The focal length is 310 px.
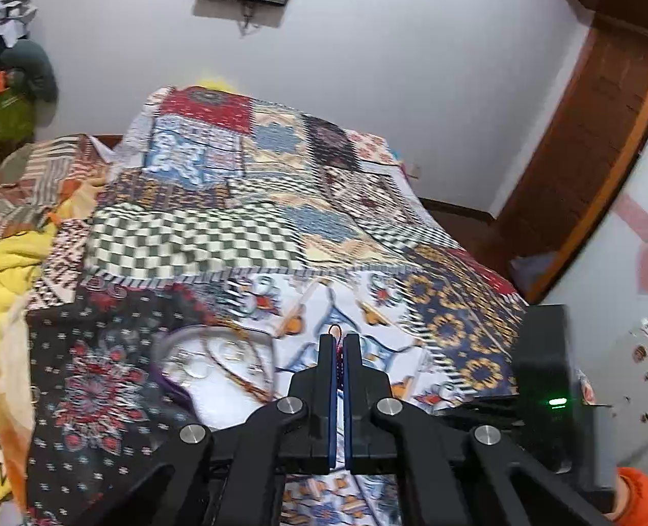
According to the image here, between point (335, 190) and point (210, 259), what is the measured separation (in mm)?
443

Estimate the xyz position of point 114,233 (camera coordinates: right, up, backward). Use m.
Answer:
(-0.241, 0.034, -0.300)

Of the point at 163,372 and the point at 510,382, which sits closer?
the point at 163,372

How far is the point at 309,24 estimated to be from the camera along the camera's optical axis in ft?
3.740

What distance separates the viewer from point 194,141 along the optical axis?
0.594m

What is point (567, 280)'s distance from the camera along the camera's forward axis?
1066mm

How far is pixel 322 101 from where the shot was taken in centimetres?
144.4

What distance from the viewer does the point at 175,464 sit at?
2.13 inches

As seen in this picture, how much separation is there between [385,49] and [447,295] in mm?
1457

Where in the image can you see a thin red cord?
[338, 340]

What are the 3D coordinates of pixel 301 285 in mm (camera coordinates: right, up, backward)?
(-24, -23, -324)

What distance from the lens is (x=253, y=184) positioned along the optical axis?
1.870 feet

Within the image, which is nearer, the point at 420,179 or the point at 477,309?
the point at 477,309

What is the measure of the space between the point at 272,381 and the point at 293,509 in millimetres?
103

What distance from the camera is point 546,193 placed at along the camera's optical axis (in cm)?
168.0

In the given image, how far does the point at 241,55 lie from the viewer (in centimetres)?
118.2

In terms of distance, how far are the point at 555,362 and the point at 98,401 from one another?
0.943 ft

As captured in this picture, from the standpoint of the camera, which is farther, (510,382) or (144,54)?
(144,54)
